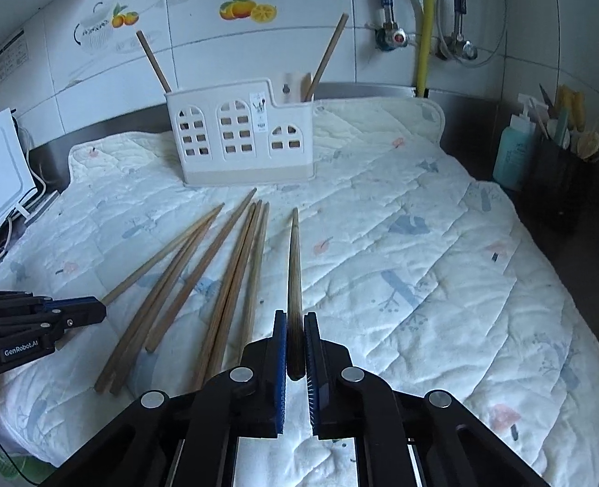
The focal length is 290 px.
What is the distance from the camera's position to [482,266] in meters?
0.227

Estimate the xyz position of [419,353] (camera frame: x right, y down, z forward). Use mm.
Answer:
(80, 73, 169)

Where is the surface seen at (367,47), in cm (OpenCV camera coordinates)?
(12.3, -34.8, 40.8)

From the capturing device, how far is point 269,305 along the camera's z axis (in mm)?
213

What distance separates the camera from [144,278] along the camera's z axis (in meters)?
0.242

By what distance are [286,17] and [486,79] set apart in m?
0.407

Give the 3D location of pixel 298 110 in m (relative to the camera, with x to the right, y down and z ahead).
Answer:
(0.000, -0.162, 0.323)

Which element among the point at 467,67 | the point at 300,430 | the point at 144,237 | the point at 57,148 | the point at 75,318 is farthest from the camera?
the point at 57,148

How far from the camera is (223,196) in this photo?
1.160 feet

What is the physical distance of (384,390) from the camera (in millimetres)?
66

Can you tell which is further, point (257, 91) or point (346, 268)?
point (257, 91)

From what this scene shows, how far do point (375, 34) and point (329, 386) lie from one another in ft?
1.756

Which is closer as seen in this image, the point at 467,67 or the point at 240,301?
the point at 240,301

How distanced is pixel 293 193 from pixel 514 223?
0.284 m

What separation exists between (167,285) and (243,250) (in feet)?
0.251

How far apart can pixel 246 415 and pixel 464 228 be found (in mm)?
291

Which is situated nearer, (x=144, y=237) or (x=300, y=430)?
(x=300, y=430)

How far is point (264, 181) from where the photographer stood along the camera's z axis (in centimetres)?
37.8

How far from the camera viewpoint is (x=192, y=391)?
0.154 meters

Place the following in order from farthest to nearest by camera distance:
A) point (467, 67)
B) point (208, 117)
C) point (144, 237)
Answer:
point (467, 67), point (208, 117), point (144, 237)

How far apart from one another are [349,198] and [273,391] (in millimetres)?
287

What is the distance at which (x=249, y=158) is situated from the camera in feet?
1.176

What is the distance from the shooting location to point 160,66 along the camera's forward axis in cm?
41.6
